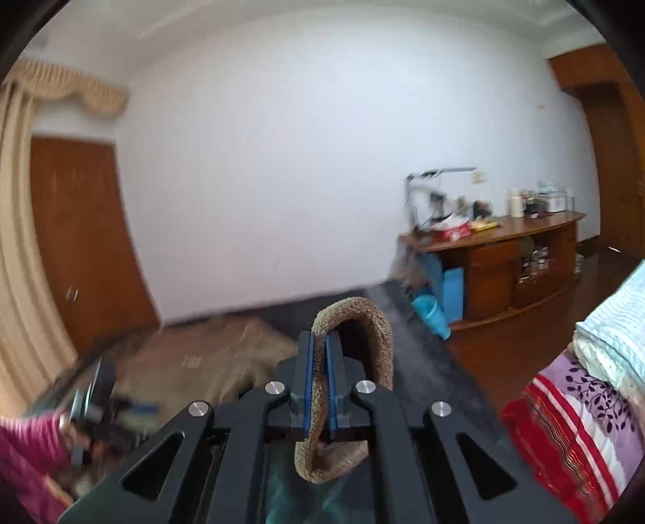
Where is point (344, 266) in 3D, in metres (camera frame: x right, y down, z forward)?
(0.169, -0.063, 1.792)

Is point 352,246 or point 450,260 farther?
point 352,246

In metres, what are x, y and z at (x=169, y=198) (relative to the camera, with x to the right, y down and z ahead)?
(-1.190, -0.605, 1.632)

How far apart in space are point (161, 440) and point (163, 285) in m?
2.214

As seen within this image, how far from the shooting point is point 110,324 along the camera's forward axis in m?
1.305

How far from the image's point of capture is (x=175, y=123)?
1.447m

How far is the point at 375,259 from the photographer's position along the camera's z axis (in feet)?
5.832

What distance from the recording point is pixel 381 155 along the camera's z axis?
1.557 meters

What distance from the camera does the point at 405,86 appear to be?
1384 millimetres

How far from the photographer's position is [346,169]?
1591 millimetres

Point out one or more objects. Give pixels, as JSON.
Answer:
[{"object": "sleeve cuff", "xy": [363, 323]}]

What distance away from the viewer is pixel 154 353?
51.0 centimetres

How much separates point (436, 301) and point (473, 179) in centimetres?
102.3

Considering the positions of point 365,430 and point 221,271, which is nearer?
point 365,430

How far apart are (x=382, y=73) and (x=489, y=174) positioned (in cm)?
114.4

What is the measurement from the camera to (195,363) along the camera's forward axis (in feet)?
1.417

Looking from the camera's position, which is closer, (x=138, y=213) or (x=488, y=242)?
(x=488, y=242)

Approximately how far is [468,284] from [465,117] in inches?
52.16
